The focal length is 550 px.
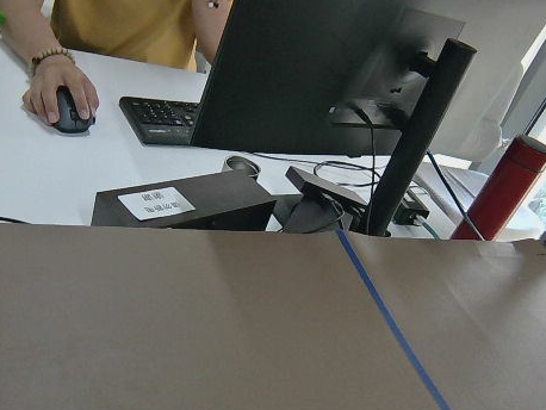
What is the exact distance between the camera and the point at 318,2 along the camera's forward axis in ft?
1.967

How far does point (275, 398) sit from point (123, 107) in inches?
25.76

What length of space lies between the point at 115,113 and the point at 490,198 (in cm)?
62.8

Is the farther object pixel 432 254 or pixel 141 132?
pixel 141 132

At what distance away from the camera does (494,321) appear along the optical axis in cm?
62.9

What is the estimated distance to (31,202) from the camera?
0.687 meters

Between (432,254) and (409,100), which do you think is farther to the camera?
(409,100)

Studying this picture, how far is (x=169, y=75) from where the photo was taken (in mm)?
1159

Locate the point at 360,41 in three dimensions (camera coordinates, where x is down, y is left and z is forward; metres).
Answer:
(-0.193, -0.104, 0.658)

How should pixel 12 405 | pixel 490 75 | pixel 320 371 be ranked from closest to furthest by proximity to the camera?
pixel 12 405 → pixel 320 371 → pixel 490 75

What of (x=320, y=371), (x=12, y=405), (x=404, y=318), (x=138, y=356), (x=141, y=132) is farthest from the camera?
(x=141, y=132)

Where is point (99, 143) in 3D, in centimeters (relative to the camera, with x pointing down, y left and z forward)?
(-9.3, 26.4, 84.9)

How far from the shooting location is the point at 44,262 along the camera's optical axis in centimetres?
47.6

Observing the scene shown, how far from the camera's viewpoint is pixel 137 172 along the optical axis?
2.685 ft

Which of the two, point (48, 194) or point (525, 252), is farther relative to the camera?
point (525, 252)

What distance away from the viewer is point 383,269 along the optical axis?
0.637m

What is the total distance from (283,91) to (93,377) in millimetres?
395

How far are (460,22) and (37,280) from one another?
1.939ft

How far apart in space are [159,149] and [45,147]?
17.1cm

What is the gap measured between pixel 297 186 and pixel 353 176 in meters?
0.228

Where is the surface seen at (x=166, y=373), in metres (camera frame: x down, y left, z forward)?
(0.131, 0.083, 0.422)

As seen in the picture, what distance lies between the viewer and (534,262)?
2.556 feet

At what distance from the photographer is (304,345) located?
0.496 meters
